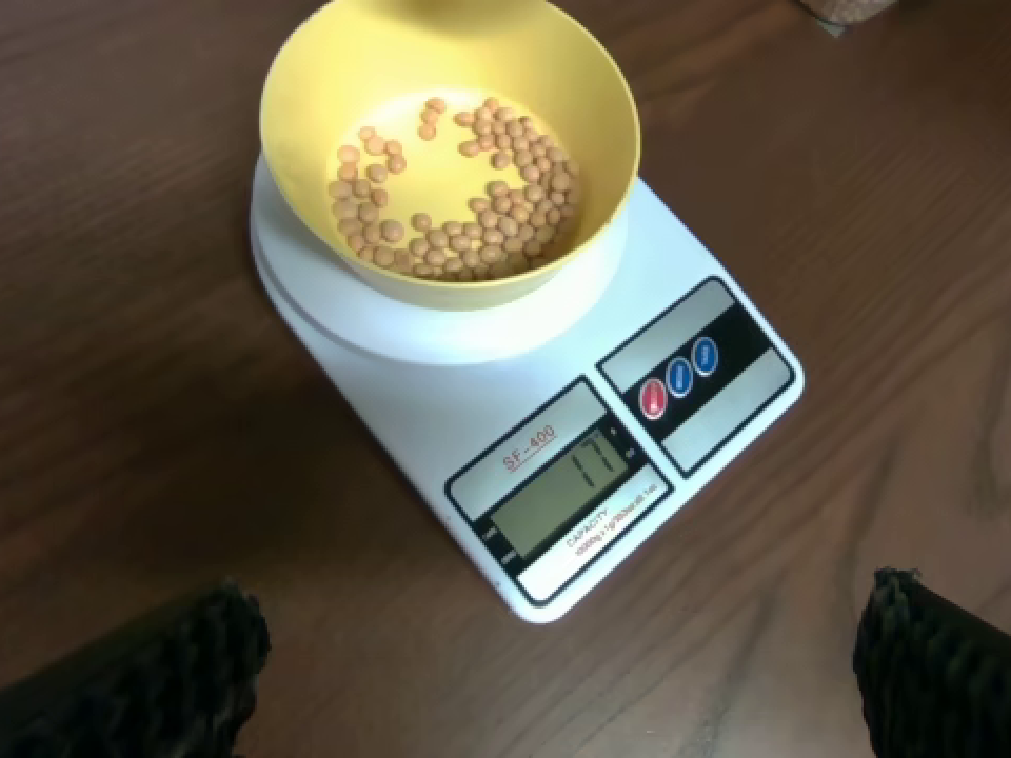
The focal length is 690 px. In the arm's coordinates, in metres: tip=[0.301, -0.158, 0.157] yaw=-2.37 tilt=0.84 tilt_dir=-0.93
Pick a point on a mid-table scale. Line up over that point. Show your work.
Mid-table scale: at (418, 401)
Going straight down, the gripper lands at: (500, 638)
Error right in the image ≈ -0.034 m
Error up in the image ≈ 0.079 m
Image right, in the arm's axes = (cos(yaw), sin(yaw)) = (cos(-2.37), sin(-2.37)) = (-0.717, -0.697)
Image up, in the arm's axes = (-sin(yaw), cos(yaw)) = (0.697, -0.717)
Move = error right × image right + error up × image up = -0.034 × (-0.717, -0.697) + 0.079 × (0.697, -0.717) = (0.079, -0.033) m
Goal = tip + move = (0.301, -0.158) + (0.079, -0.033) = (0.380, -0.191) m
Distance to move = √(0.079² + (-0.033)²) = 0.086 m
Already lined up (within 0.02 m)? 0.086 ≥ 0.02, so no
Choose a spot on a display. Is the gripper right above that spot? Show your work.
Display: at (567, 489)
Going straight down, the gripper lands at: (500, 638)
Error right in the image ≈ 0.021 m
Error up in the image ≈ 0.051 m
Image right, in the arm's axes = (cos(yaw), sin(yaw)) = (cos(-2.37), sin(-2.37)) = (-0.717, -0.697)
Image up, in the arm's axes = (-sin(yaw), cos(yaw)) = (0.697, -0.717)
Move = error right × image right + error up × image up = 0.021 × (-0.717, -0.697) + 0.051 × (0.697, -0.717) = (0.020, -0.051) m
Goal = tip + move = (0.301, -0.158) + (0.020, -0.051) = (0.321, -0.209) m
Distance to move = √(0.020² + (-0.051)²) = 0.055 m
Lined up (within 0.02 m)? 0.055 ≥ 0.02, so no
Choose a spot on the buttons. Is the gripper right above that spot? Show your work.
Buttons: at (687, 373)
Going straight down, the gripper lands at: (500, 638)
Error right in the image ≈ 0.069 m
Error up in the image ≈ 0.099 m
Image right, in the arm's axes = (cos(yaw), sin(yaw)) = (cos(-2.37), sin(-2.37)) = (-0.717, -0.697)
Image up, in the arm's axes = (-sin(yaw), cos(yaw)) = (0.697, -0.717)
Move = error right × image right + error up × image up = 0.069 × (-0.717, -0.697) + 0.099 × (0.697, -0.717) = (0.020, -0.119) m
Goal = tip + move = (0.301, -0.158) + (0.020, -0.119) = (0.321, -0.277) m
Distance to move = √(0.020² + (-0.119)²) = 0.121 m
Lined up (within 0.02 m)? 0.121 ≥ 0.02, so no
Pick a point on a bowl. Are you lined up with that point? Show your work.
Bowl: at (595, 114)
Going straight down, the gripper lands at: (500, 638)
Error right in the image ≈ 0.022 m
Error up in the image ≈ 0.176 m
Image right, in the arm's axes = (cos(yaw), sin(yaw)) = (cos(-2.37), sin(-2.37)) = (-0.717, -0.697)
Image up, in the arm's axes = (-sin(yaw), cos(yaw)) = (0.697, -0.717)
Move = error right × image right + error up × image up = 0.022 × (-0.717, -0.697) + 0.176 × (0.697, -0.717) = (0.107, -0.142) m
Goal = tip + move = (0.301, -0.158) + (0.107, -0.142) = (0.408, -0.300) m
Distance to move = √(0.107² + (-0.142)²) = 0.178 m
Lined up (within 0.02 m)? 0.178 ≥ 0.02, so no
